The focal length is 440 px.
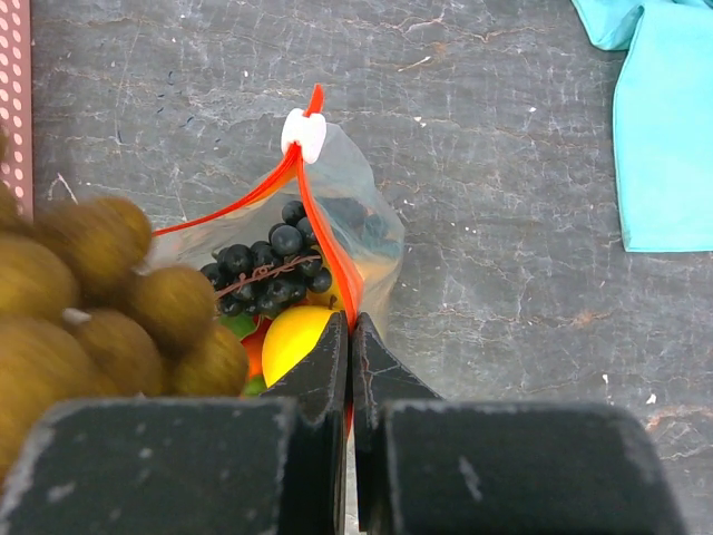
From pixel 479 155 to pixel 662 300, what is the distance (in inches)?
8.57

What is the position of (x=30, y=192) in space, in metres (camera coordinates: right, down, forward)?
(-0.278, -0.065, 0.367)

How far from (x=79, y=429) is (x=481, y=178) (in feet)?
1.322

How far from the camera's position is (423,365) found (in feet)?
1.257

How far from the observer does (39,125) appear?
0.379 meters

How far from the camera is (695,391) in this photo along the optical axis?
396mm

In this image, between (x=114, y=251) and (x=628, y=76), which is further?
(x=628, y=76)

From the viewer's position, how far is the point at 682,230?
402 mm

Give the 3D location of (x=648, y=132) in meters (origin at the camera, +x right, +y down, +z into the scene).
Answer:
(0.276, -0.129, 0.406)

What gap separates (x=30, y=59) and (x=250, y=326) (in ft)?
1.073

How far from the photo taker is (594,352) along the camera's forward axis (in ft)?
1.291

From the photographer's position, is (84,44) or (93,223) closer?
(93,223)

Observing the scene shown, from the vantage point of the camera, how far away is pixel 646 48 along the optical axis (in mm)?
388

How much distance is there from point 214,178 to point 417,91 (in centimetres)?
20.2

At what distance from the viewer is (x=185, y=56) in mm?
392

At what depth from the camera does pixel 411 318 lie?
0.386m

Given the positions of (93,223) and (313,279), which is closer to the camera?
(93,223)
